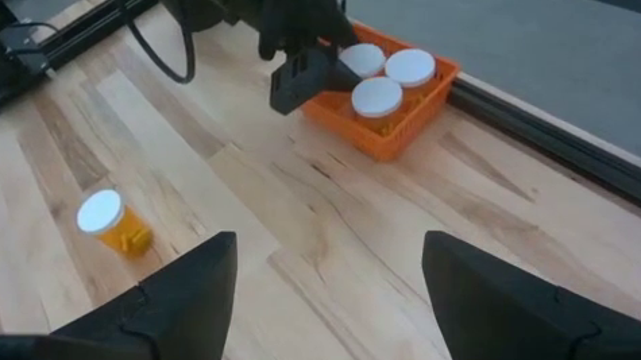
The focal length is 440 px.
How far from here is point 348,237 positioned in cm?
39.9

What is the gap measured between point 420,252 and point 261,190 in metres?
0.17

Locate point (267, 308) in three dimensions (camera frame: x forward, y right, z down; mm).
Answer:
(376, -46, 110)

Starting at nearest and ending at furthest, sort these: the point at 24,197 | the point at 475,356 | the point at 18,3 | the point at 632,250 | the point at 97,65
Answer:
the point at 475,356, the point at 632,250, the point at 24,197, the point at 97,65, the point at 18,3

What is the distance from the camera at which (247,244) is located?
416 millimetres

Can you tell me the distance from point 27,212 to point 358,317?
16.31 inches

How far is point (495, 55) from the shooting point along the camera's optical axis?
164.8 centimetres

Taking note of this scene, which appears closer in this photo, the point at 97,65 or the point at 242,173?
the point at 242,173

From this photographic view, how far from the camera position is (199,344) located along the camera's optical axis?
0.08m

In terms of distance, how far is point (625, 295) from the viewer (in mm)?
329

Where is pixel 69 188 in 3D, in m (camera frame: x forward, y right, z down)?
(0.510, -0.305, 0.010)

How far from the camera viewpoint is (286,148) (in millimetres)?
475

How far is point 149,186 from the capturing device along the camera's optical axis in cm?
48.5

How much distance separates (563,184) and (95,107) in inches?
22.48

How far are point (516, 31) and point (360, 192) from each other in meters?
1.57

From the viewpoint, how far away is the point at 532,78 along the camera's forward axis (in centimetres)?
154.8

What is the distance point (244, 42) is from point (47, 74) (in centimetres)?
32.6

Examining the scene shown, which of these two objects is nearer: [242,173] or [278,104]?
[278,104]

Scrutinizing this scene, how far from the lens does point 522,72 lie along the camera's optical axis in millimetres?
1574

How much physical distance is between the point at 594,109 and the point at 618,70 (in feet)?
0.66

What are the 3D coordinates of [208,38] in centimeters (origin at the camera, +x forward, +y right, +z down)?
(62.7, -16.4, -20.7)

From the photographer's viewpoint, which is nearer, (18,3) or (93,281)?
(93,281)

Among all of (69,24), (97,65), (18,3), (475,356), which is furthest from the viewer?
(18,3)
